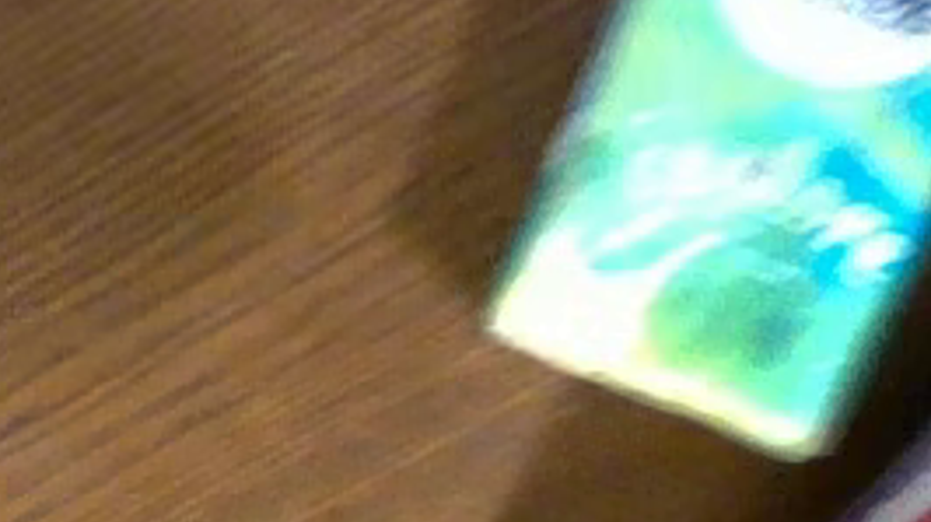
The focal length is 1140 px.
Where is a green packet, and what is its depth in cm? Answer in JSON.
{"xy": [778, 106], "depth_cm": 15.9}
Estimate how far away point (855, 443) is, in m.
0.19
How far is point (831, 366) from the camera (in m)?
0.16
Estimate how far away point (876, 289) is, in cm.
16.1
